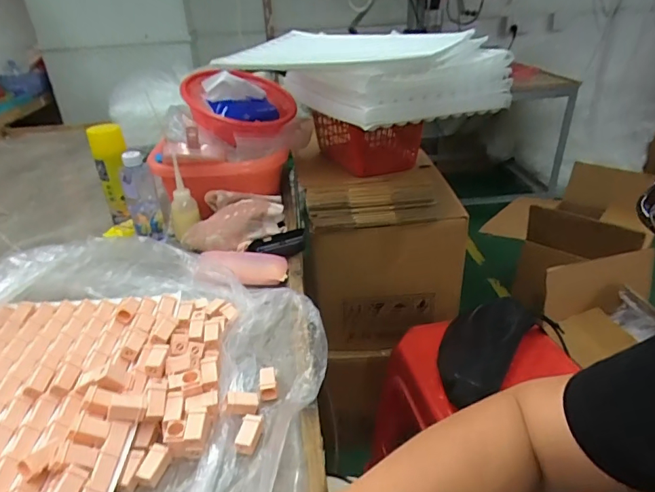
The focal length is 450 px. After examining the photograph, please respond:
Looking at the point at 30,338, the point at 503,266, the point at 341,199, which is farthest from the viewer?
the point at 503,266

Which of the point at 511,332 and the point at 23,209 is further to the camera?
the point at 23,209

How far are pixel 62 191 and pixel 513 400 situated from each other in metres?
1.141

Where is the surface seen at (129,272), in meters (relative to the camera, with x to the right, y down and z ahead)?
(-0.308, 0.042, 0.706)

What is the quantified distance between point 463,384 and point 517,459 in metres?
0.413

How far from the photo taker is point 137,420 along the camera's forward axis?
47.2 centimetres

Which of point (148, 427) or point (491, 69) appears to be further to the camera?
point (491, 69)

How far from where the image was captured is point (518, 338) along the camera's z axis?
79.6 cm

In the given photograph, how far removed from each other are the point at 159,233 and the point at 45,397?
43.2 cm

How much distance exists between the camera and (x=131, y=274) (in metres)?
0.707

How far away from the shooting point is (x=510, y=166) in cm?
235.4

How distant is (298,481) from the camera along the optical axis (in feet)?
1.462

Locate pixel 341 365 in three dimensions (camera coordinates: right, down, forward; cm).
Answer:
(3.1, 26.9, 102.5)

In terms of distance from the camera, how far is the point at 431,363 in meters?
0.814

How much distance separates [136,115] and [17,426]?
993mm

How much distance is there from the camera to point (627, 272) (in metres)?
1.125

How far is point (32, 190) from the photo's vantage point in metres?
1.095

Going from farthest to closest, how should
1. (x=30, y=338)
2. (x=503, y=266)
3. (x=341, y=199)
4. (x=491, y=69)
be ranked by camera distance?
1. (x=503, y=266)
2. (x=341, y=199)
3. (x=491, y=69)
4. (x=30, y=338)

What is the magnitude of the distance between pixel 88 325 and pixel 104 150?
409mm

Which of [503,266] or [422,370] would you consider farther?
[503,266]

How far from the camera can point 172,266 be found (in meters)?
0.703

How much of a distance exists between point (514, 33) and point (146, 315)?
2.164 metres

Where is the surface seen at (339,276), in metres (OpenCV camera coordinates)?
(0.024, 0.063, 0.948)
